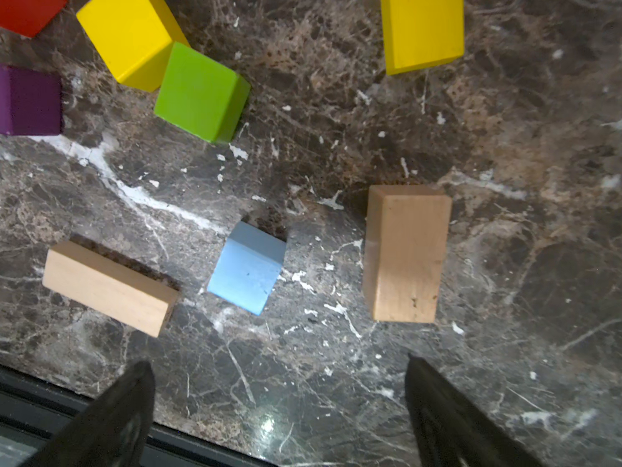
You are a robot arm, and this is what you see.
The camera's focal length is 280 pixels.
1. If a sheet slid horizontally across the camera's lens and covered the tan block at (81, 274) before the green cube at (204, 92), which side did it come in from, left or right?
left
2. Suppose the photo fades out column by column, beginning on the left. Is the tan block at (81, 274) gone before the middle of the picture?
yes
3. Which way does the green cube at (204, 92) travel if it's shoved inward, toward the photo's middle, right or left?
right
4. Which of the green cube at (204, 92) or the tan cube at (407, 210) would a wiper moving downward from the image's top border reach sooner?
the green cube
